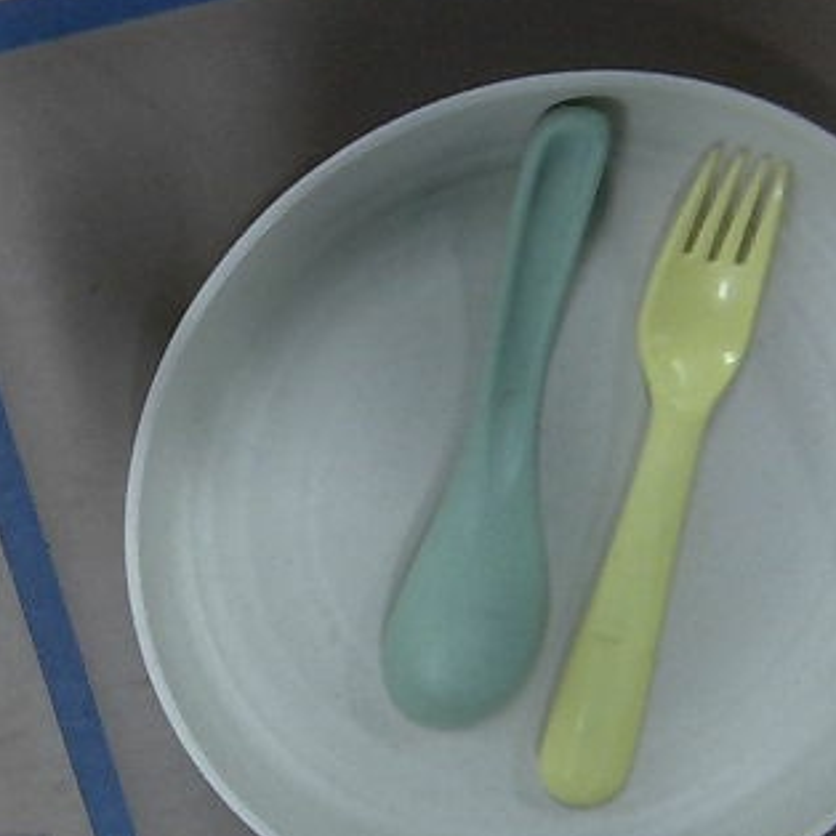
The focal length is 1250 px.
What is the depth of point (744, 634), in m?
0.32
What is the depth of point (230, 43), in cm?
26.2
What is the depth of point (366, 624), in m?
0.31
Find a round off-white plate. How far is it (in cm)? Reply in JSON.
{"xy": [296, 499], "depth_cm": 29.6}
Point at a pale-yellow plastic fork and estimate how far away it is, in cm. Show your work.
Pixel: (650, 525)
Opposite edges: (562, 803), (744, 149)
Span in the image = √((744 - 562)² + (803 - 149)²) = 679 px
Actual span ≈ 16.5 cm
Depth = focal length × actual span / span in the image = 1250 × 16.5 / 679 = 30.4 cm
